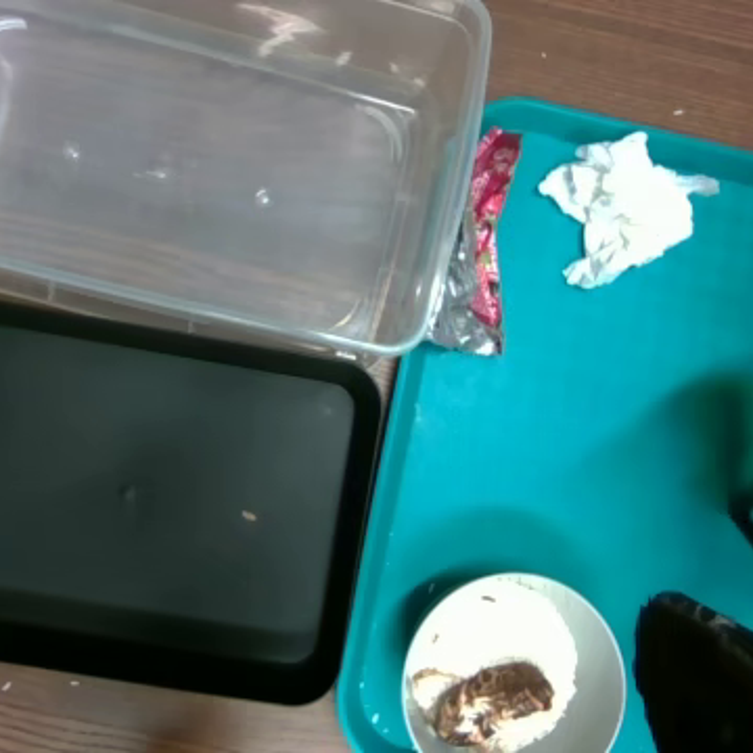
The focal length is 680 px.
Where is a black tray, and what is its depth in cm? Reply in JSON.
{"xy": [116, 469], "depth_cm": 39.6}
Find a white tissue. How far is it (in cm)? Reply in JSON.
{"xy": [622, 195], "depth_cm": 40.2}
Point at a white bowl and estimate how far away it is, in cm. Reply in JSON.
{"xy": [603, 710], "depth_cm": 37.2}
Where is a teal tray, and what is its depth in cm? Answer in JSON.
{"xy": [572, 450], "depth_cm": 41.6}
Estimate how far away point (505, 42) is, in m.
0.439
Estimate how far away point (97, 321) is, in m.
0.393
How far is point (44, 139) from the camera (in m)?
0.409
